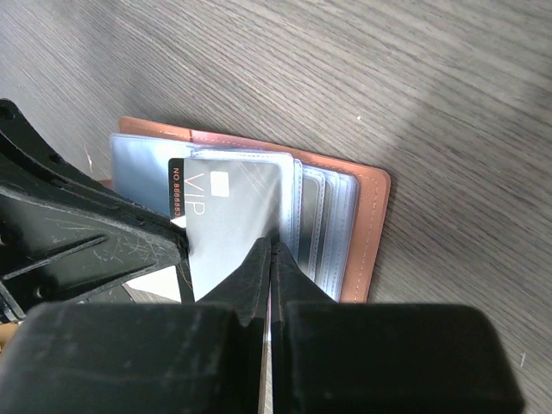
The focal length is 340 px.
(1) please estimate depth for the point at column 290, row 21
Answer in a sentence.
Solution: Along the camera's viewing axis, the point at column 290, row 21 is 128 mm out.
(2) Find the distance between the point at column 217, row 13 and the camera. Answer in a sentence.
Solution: The distance from the camera to the point at column 217, row 13 is 149 mm.
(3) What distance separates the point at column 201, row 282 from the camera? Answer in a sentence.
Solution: The point at column 201, row 282 appears at a camera distance of 170 mm.
